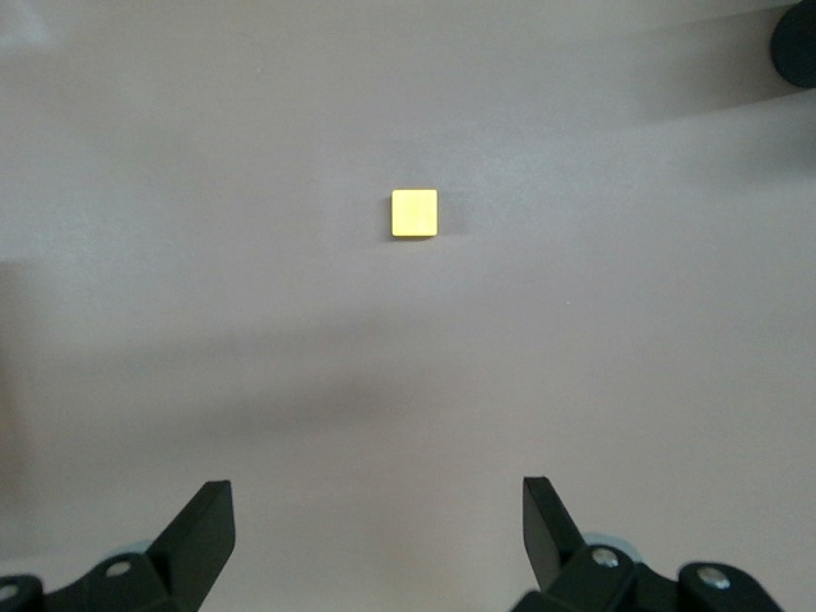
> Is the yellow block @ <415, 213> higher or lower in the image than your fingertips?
higher
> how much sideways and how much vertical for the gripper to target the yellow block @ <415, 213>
19 millimetres right, then 120 millimetres up
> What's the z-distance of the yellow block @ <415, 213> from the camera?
approx. 556 millimetres
